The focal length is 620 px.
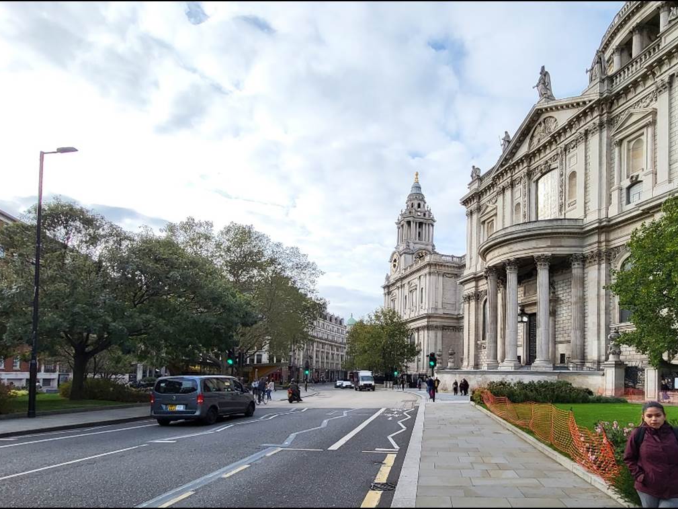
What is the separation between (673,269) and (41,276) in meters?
26.4

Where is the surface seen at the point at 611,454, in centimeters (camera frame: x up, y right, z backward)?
(-308, 419, -918)

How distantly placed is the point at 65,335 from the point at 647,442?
28222mm

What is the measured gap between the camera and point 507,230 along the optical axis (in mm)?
43215

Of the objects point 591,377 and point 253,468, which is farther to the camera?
point 591,377

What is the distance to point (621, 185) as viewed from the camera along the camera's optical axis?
3906cm

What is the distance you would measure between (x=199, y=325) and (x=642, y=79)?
30478 mm

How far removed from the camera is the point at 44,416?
22971 millimetres

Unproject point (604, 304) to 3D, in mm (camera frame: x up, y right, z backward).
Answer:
(-3264, 17162, -38711)

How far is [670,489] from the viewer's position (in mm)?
5557

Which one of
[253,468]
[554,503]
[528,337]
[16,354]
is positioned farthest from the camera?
[528,337]

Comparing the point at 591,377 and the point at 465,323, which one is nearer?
the point at 591,377

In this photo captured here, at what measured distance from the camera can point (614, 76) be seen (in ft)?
134

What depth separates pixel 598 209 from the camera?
40381 mm

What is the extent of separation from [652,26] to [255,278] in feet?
130

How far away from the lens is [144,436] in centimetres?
1738

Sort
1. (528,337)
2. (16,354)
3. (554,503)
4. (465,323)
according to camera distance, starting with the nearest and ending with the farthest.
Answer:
(554,503) < (16,354) < (528,337) < (465,323)

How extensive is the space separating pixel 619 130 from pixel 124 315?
32.2 m

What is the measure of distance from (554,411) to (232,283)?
39.4 metres

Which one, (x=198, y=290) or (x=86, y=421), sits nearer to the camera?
(x=86, y=421)

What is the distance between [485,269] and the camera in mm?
48748

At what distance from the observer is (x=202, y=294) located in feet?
101

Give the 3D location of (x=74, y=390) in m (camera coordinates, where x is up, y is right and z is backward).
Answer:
(-6.49, -12.52, -30.27)
